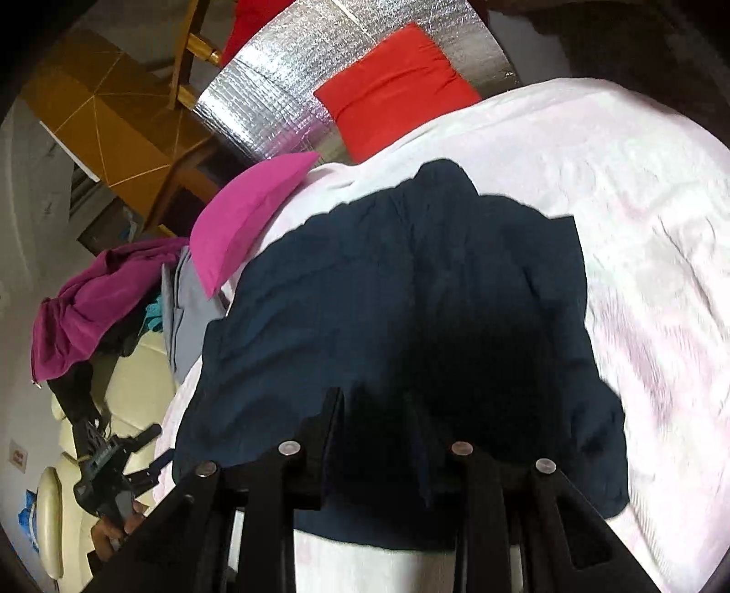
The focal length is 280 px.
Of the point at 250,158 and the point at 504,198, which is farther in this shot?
the point at 250,158

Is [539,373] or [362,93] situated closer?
[539,373]

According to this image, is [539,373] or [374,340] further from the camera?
[374,340]

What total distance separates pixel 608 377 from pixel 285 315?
25.1 centimetres

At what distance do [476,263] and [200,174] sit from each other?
1066 mm

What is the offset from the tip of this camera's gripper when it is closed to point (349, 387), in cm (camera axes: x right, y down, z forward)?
(-1.4, 0.5, 4.1)

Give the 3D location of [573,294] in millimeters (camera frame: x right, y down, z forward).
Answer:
(113, -14, 125)

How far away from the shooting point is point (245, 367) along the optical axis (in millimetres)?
244

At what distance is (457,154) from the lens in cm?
35.5

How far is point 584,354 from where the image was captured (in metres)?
0.108

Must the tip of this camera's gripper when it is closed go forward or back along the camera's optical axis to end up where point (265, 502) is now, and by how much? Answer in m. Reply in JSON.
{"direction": "back", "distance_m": 0.077}

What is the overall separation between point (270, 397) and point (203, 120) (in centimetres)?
115.6

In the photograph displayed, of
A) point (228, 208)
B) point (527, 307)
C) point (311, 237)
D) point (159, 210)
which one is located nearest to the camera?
point (527, 307)

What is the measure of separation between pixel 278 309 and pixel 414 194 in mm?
165

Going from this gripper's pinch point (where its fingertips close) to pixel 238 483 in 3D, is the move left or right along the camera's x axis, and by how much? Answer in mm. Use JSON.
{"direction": "left", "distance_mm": 38}

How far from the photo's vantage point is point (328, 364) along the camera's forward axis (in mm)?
189

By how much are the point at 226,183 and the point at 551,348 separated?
1144 mm

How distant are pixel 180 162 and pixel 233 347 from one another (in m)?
0.918

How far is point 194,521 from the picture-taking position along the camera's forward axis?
0.042 meters

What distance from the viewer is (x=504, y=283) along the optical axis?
147 mm

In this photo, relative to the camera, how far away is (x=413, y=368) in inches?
6.00

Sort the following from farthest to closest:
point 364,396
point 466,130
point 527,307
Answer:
1. point 466,130
2. point 364,396
3. point 527,307

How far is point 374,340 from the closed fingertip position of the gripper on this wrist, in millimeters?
56

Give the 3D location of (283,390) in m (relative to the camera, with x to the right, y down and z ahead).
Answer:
(-0.065, 0.053, 0.201)

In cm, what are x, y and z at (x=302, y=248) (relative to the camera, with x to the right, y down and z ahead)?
(-7.1, -7.6, 28.6)

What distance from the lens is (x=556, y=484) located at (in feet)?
0.169

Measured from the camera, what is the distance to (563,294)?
0.127 metres
